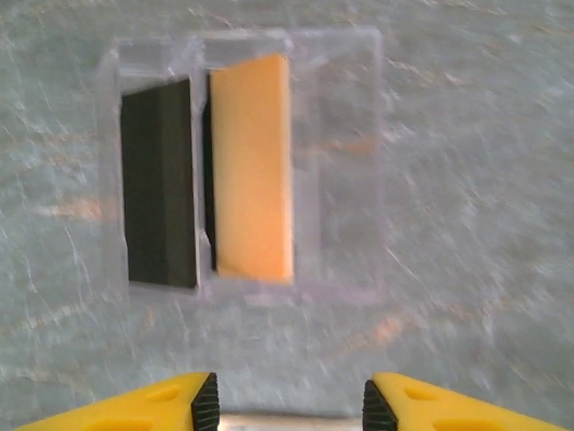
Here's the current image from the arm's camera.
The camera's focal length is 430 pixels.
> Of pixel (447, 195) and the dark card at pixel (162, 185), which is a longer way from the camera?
Pixel (447, 195).
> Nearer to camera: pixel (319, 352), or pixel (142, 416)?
Pixel (142, 416).
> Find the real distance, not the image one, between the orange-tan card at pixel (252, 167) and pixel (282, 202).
20 mm.
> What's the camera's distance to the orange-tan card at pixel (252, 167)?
170 mm.
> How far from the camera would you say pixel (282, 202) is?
163 mm.
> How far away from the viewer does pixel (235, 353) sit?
218 mm.
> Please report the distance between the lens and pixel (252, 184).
170 mm.
